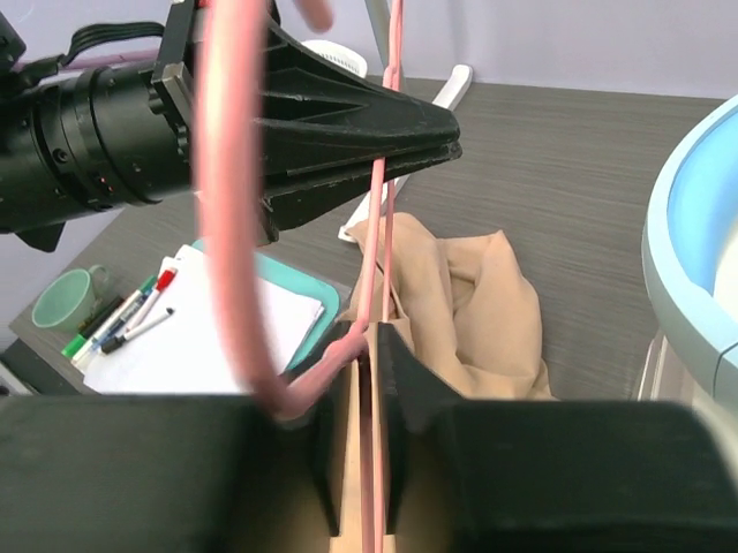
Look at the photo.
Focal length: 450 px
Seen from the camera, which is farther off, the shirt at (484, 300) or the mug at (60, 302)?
the mug

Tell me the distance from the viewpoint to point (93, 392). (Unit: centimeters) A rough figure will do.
59 centimeters

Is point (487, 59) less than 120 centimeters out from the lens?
yes

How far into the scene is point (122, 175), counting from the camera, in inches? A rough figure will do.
7 inches

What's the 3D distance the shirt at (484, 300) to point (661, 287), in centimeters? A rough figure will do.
30 centimeters

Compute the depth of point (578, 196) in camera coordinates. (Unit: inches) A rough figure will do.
21 inches

